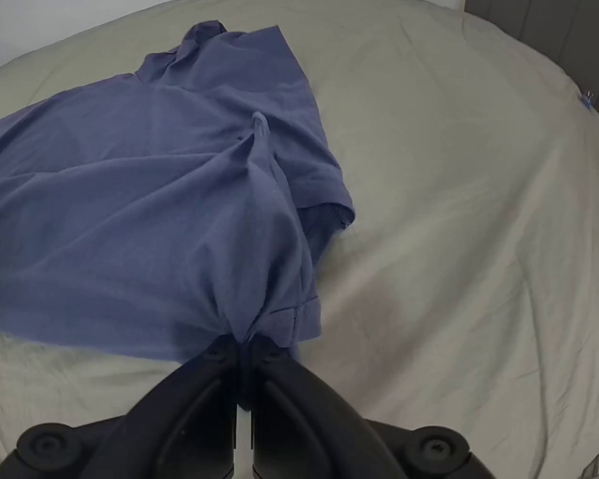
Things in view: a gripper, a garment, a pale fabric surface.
<question>Distance of the shirt @ column 113, row 211 from the lens (cm)? Just the number.</question>
<answer>15</answer>
<question>Relative to the camera, is pixel column 438, row 243 farther off than pixel column 214, row 95?</question>
<answer>No</answer>
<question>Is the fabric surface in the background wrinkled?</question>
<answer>Yes, it is wrinkled.</answer>
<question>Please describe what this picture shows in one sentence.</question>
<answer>A black two-fingered gripper is pinching part of a blue garment that lies on a pale, wrinkled fabric surface.</answer>
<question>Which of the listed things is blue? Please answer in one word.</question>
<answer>Garment</answer>
